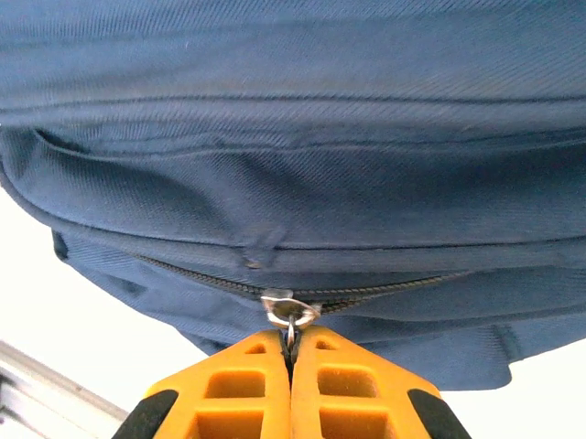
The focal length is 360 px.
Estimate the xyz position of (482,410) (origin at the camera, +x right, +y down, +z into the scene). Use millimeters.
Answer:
(93, 94, 173)

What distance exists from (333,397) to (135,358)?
251 mm

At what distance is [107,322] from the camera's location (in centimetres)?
27.6

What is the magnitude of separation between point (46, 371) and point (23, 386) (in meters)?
0.034

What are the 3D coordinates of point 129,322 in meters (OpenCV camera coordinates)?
(-0.120, 0.078, 0.266)

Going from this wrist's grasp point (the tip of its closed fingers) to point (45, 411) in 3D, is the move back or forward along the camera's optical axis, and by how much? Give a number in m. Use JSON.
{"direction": "forward", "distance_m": 0.221}

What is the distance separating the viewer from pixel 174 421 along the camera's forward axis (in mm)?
54

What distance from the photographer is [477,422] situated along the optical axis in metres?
0.175

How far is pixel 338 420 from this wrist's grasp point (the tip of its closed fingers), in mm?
36

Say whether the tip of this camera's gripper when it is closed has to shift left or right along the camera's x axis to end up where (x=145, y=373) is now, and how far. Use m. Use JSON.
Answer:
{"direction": "left", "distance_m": 0.108}

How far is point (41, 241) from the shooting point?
30.2 cm

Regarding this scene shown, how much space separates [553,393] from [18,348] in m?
0.405

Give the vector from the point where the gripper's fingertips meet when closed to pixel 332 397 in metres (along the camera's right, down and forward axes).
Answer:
(0.006, -0.003, -0.033)

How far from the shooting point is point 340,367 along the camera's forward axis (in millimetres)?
71

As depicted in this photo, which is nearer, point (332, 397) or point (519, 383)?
point (332, 397)

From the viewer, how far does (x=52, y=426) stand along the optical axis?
311 millimetres

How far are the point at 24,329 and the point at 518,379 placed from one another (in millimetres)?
380

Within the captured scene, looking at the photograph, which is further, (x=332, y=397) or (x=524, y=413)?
(x=524, y=413)

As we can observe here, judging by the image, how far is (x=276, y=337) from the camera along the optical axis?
8.5 centimetres

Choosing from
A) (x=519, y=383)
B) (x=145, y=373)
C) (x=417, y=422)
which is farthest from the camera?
(x=145, y=373)

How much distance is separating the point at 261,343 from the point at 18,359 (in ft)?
1.184

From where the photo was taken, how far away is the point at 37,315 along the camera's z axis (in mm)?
312

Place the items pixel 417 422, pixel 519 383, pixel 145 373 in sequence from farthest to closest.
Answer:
pixel 145 373 > pixel 519 383 > pixel 417 422

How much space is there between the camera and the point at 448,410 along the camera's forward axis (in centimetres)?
5.7

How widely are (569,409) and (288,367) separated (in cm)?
16.1

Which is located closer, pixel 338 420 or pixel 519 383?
pixel 338 420

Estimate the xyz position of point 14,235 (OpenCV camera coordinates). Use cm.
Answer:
(-24.5, 1.6, 31.7)
